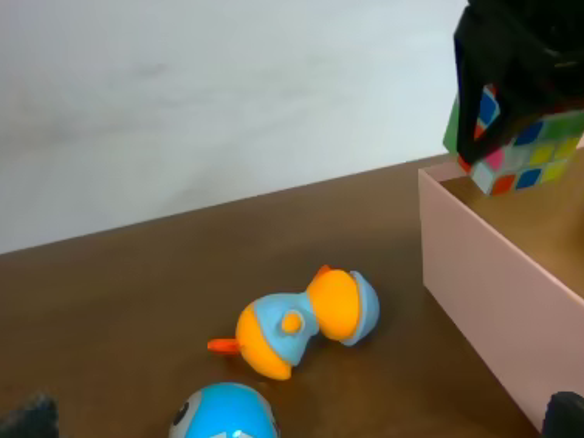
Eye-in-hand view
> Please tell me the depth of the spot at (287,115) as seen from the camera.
roughly 60.0 cm
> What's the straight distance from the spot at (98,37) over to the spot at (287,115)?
roughly 21.6 cm
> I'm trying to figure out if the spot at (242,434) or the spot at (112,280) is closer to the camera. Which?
the spot at (242,434)
